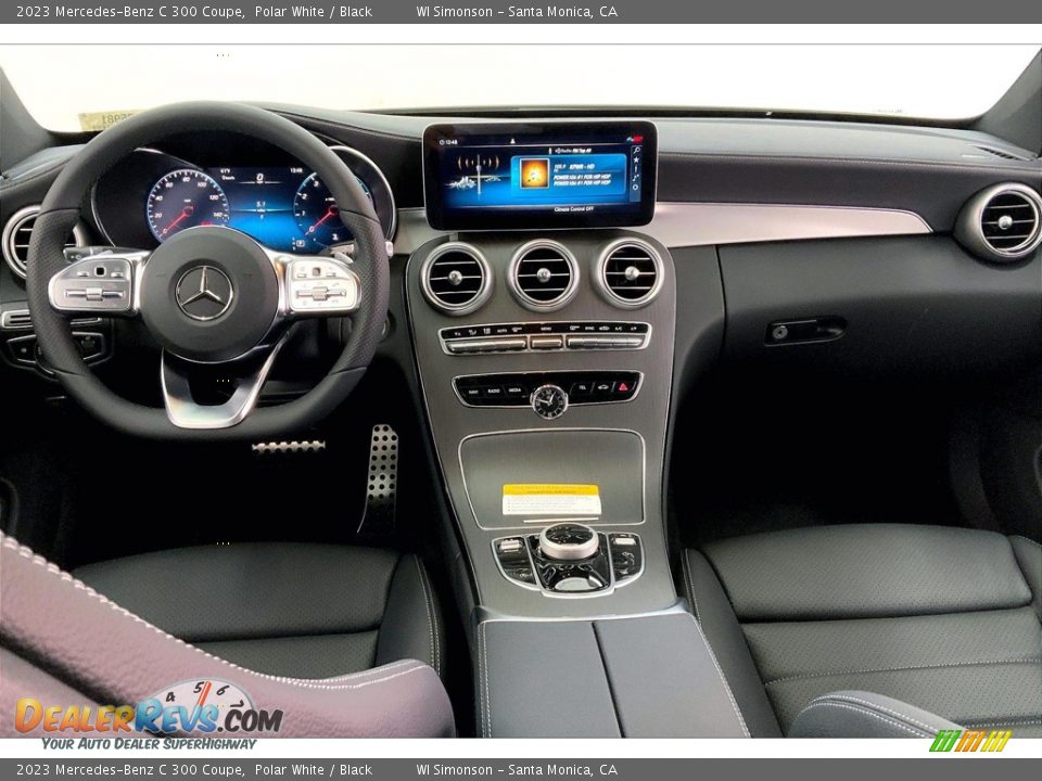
**What distance is the dashboard trim strip from the camera at? Answer in a sentence.**
The picture puts the dashboard trim strip at a depth of 128.4 cm.

**Which one is farther, camera-wise: the steering wheel near (208,287) or pixel (1024,348)? Answer in a sentence.**
Seen from the camera, of the steering wheel near (208,287) and pixel (1024,348) the further one is pixel (1024,348).

**I want to know how far the black leather seat near (284,605) is from the camera. Answer in a sentence.**
The black leather seat near (284,605) sits 109.7 cm from the camera.

**how far is the speedometer dial near (185,203) from the black leather seat near (284,605) in real life
Answer in a sentence.**
The speedometer dial near (185,203) lies at a distance from the black leather seat near (284,605) of about 47.2 cm.

**Can you tell how far the speedometer dial near (185,203) is from the camera? Answer in a sentence.**
The speedometer dial near (185,203) sits 115.8 cm from the camera.

**Compute the depth of the air vent chrome ring near (456,279) in camera coordinates. Answer in a sentence.**
The distance between the lens and the air vent chrome ring near (456,279) is 120.9 cm.

**Is pixel (230,502) in front of pixel (335,125), as seen from the camera?**
No

